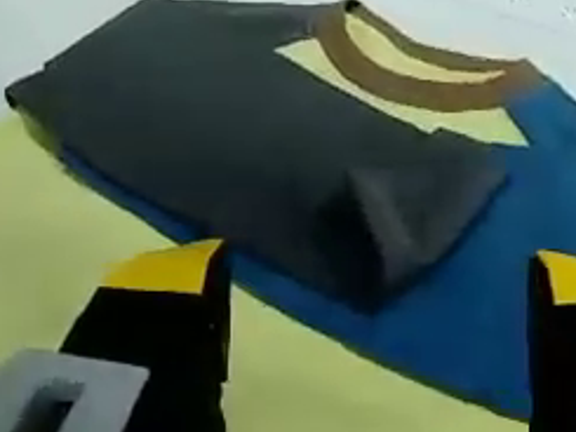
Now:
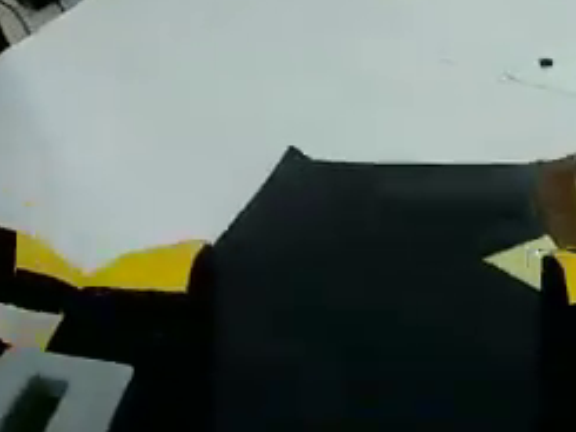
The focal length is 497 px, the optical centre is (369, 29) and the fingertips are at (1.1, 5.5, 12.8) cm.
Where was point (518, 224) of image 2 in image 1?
[300, 32]
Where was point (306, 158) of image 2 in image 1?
out of view
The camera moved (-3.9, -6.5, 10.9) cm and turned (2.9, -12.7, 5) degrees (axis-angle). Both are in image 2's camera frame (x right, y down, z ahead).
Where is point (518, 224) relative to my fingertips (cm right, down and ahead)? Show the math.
In image 1: (300, 32)
Lens distortion: too large to triangulate
Depth: about 19.5 cm
Right of the camera: about 6.4 cm
Down from the camera: about 8.4 cm
Offset = (right, down, depth) - fingertips = (6.4, 8.4, 19.5) - (1.1, 5.5, 12.8) = (5.3, 2.9, 6.7) cm
Between the fingers? no
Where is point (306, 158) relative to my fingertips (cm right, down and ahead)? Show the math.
In image 1: out of view, so can't triangulate
Depth: about 25.0 cm
Right of the camera: about -3.2 cm
Down from the camera: about 6.7 cm
Offset = (right, down, depth) - fingertips = (-3.2, 6.7, 25.0) - (1.1, 5.5, 12.8) = (-4.3, 1.2, 12.2) cm
Between the fingers? no
